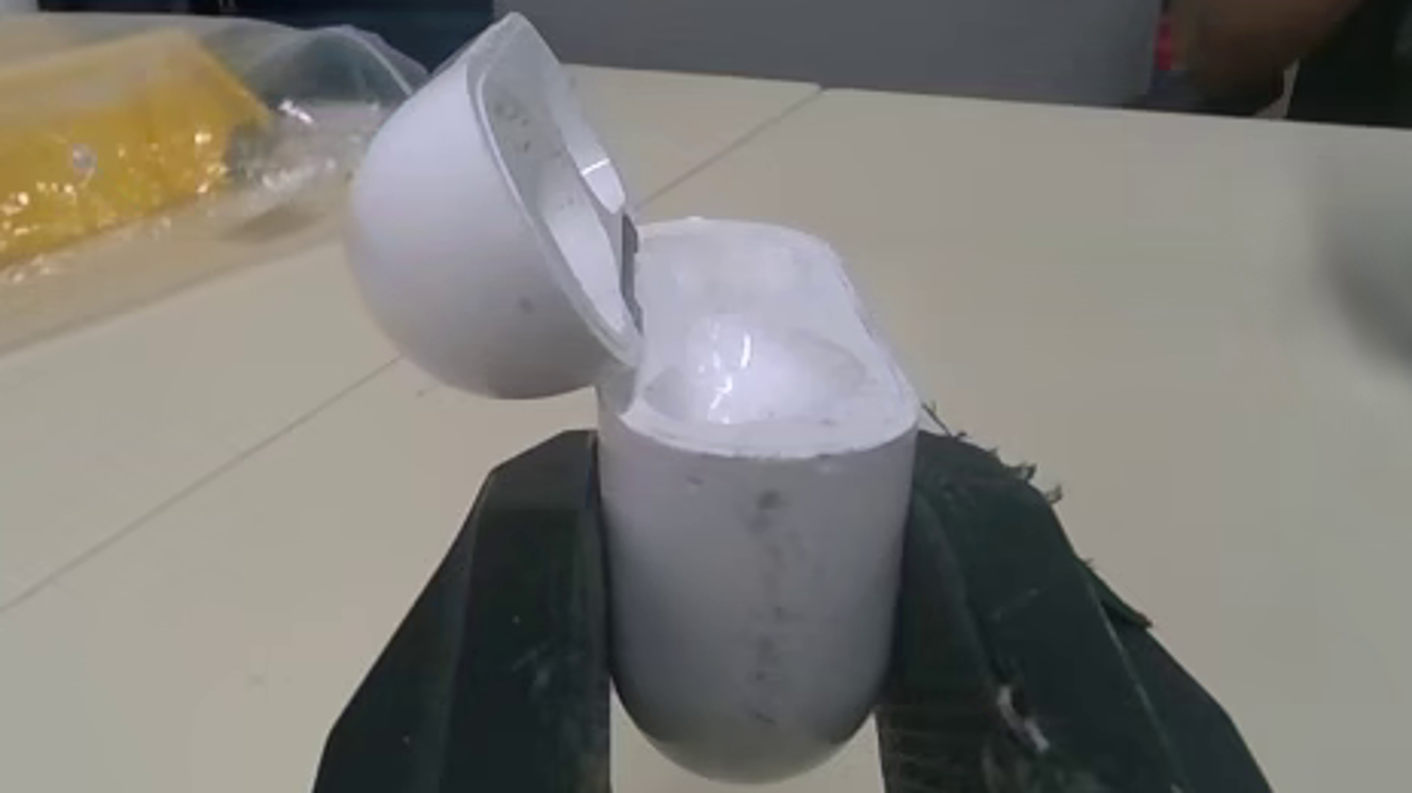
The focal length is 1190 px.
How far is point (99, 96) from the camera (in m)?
0.481
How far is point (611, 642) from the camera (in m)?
0.081
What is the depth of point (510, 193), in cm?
7.2
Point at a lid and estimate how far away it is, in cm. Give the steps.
Position in the image: (489, 196)
Opposite edges: (420, 92), (570, 392)
Size in the image = √((570 - 420)² + (392 - 92)²) = 335 px
Real size ≈ 2.2 cm
Depth = focal length × real size / size in the image = 1190 × 2.2 / 335 = 7.8 cm
